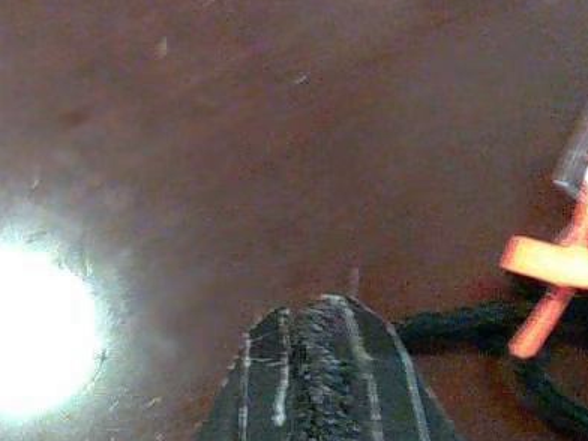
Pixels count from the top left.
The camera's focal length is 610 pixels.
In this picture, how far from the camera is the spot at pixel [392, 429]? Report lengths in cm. About 7 cm.
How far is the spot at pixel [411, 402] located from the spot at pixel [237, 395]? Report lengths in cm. About 2 cm.
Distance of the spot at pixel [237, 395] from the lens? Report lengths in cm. About 8 cm.
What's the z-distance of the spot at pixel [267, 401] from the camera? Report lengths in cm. About 8 cm.
